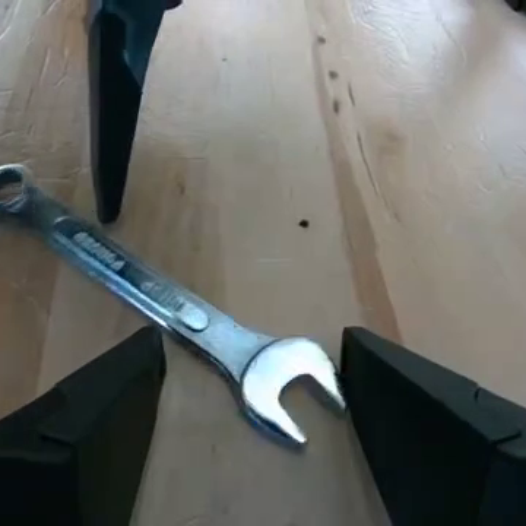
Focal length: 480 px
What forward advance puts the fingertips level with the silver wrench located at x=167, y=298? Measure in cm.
0.8 centimetres
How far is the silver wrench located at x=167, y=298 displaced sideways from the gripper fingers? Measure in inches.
Left 0.8 inches
